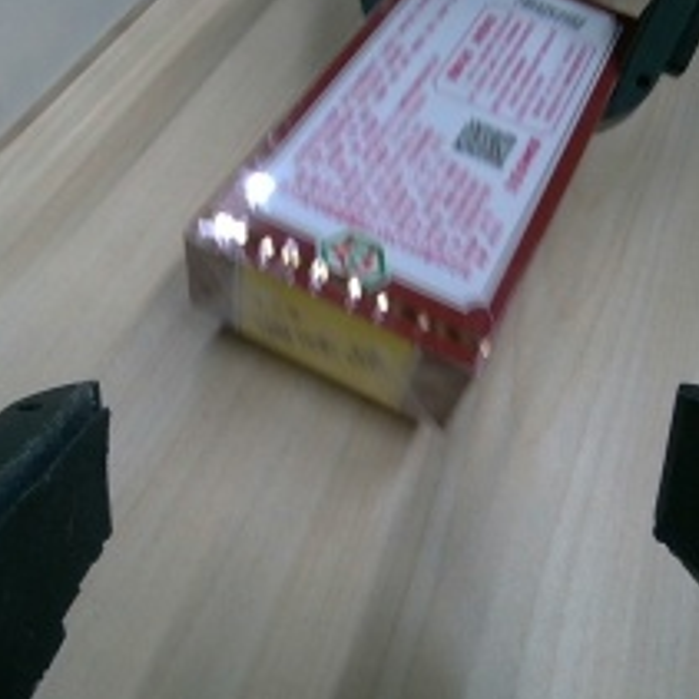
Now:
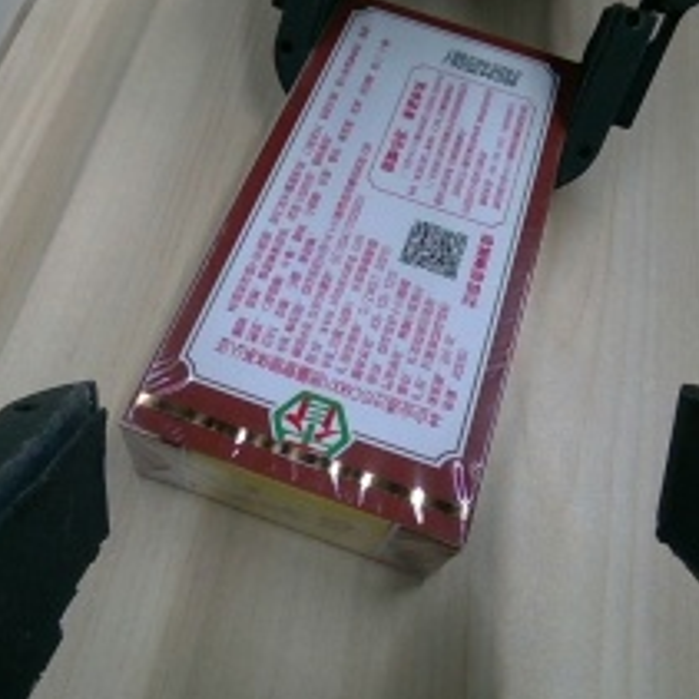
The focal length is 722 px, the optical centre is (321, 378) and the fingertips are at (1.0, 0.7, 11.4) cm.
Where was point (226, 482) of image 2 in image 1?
[271, 305]
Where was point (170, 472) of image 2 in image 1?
[222, 298]
